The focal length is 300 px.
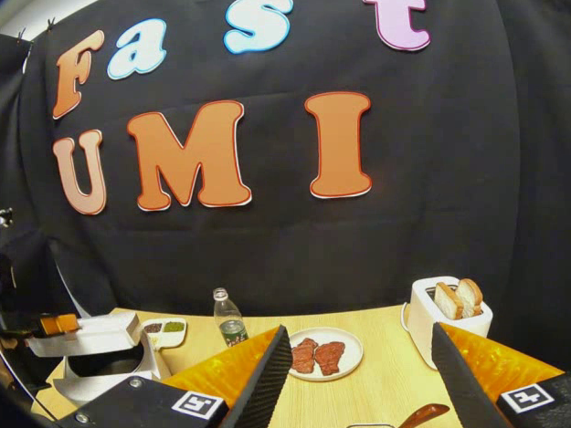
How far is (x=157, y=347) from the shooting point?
2.209 ft

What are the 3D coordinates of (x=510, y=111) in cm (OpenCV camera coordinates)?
(63.8, -34.3, 62.0)

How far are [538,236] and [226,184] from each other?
2.914 feet

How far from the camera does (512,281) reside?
697 millimetres

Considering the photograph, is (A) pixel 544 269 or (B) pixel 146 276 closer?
(A) pixel 544 269

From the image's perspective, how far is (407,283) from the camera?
0.802 metres

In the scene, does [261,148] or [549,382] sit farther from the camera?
[261,148]

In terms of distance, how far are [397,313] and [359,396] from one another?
0.338 m

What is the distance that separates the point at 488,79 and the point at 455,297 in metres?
0.692

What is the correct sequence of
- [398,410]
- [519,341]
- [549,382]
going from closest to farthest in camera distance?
[549,382] → [398,410] → [519,341]

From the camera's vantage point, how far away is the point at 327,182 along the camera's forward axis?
742mm

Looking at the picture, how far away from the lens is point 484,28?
0.562 m

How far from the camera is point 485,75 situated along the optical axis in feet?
1.982

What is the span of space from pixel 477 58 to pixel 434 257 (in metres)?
0.695

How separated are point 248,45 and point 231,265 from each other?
27.03 inches

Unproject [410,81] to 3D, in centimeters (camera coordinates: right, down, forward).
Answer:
(31.0, -39.6, 64.2)

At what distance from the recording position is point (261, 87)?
0.684 m

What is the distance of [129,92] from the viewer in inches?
28.20

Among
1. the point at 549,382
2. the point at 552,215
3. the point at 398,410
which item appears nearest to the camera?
the point at 549,382

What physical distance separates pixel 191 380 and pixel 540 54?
1.008 m

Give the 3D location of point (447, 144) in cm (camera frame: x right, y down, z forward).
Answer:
(42.5, -21.2, 67.6)

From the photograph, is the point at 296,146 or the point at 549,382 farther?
the point at 296,146

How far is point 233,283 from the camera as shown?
0.853m
